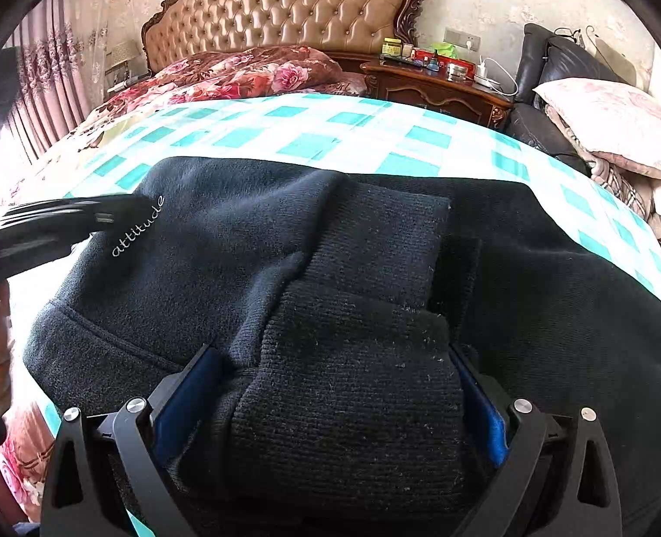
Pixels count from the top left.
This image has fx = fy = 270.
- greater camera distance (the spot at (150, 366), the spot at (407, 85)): spot at (407, 85)
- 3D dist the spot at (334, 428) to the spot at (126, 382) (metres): 0.101
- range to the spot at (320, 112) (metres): 0.356
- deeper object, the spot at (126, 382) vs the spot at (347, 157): spot at (347, 157)
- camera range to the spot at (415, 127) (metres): 0.320
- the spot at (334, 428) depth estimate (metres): 0.065
